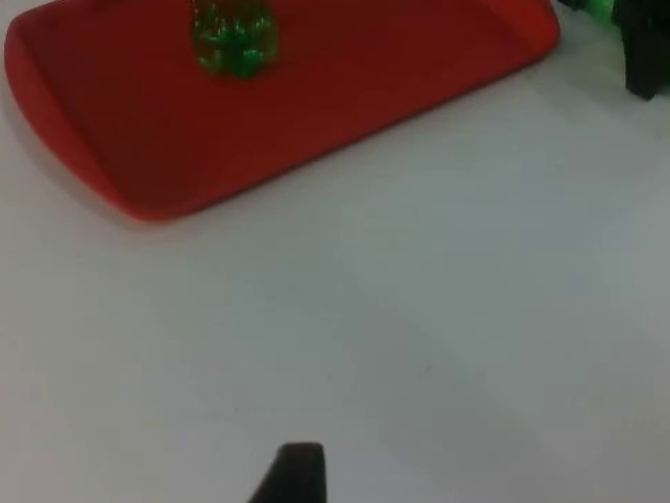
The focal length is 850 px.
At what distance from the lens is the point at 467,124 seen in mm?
585

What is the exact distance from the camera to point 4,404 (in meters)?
0.449

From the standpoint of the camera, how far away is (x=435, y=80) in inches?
24.02

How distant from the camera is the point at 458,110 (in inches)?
23.41

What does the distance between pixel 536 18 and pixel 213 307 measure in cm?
33.5

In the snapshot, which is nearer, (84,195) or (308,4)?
(84,195)

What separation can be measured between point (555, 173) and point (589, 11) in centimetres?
17.2

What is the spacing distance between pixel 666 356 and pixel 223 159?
0.970ft

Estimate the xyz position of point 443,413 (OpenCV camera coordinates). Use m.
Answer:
(0.056, 0.083, 0.438)

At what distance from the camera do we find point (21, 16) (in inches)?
25.51

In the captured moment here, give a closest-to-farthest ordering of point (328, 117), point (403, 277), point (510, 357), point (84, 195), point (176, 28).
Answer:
1. point (510, 357)
2. point (403, 277)
3. point (84, 195)
4. point (328, 117)
5. point (176, 28)

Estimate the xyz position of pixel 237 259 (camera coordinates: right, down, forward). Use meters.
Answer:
(-0.058, 0.005, 0.510)

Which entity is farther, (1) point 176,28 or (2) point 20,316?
(1) point 176,28

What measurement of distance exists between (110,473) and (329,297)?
15.1 cm

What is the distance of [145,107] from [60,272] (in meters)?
0.147

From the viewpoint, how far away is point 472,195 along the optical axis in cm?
54.1

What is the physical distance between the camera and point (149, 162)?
0.562 meters

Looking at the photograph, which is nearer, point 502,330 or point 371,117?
point 502,330

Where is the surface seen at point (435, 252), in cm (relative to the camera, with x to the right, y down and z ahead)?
(6.0, 0.1, 51.0)

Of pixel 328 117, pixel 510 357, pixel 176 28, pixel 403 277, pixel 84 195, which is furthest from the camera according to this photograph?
pixel 176 28

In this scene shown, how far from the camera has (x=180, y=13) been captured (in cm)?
67.2

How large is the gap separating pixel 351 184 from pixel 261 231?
0.069 m

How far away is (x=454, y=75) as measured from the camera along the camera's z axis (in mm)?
612
